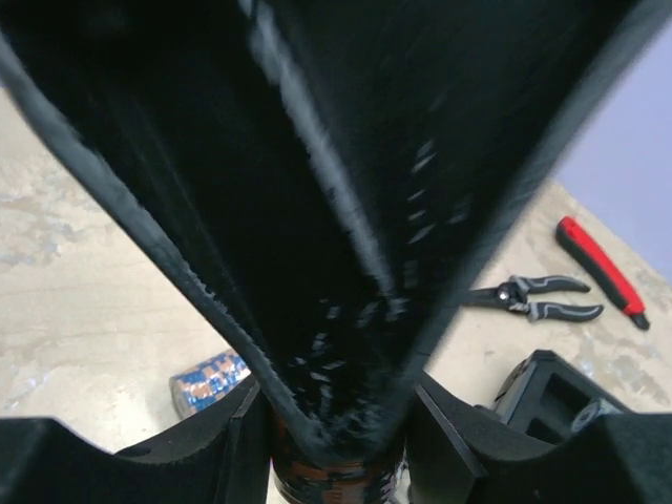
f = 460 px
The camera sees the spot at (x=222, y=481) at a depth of 77 millimetres.
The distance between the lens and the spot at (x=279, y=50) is 46 millimetres.
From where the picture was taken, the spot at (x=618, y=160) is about 598 millimetres away.
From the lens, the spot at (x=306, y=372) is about 73 millimetres away.
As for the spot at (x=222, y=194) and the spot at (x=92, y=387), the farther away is the spot at (x=92, y=387).
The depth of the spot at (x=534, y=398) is 334 millimetres.
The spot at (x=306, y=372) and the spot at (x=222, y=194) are 33 millimetres apart.
